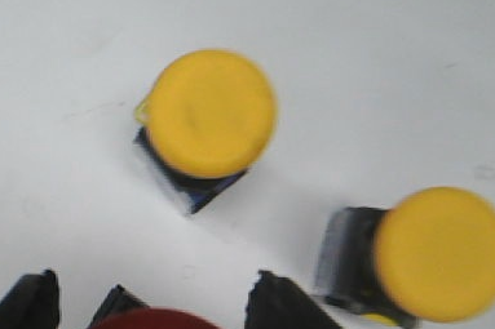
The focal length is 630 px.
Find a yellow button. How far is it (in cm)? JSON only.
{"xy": [442, 247], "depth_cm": 17.5}
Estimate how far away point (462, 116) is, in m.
0.26
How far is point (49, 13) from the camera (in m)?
0.26
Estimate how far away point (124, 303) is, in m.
0.21
